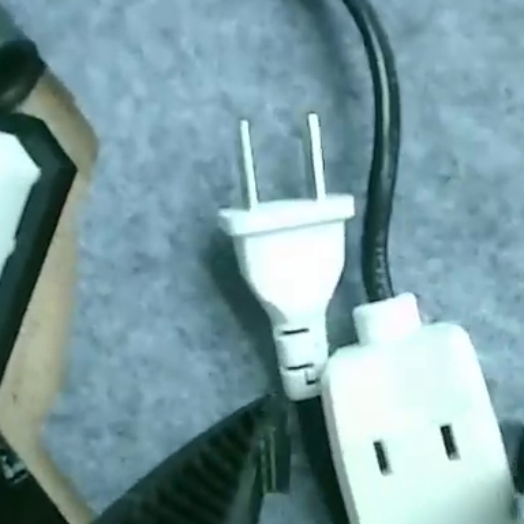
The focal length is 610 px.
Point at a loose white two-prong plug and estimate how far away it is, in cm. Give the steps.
Position in the image: (287, 242)
Edges: (242, 272), (344, 233)
Size in the image = √((344 − 242)² + (272 − 233)²) = 109 px
Physical size ≈ 2.0 cm
Distance = focal length × physical size / size in the image = 610 × 2.0 / 109 = 11.2 cm
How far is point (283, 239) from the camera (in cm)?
11.2
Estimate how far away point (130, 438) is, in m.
0.131
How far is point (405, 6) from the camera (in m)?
0.113
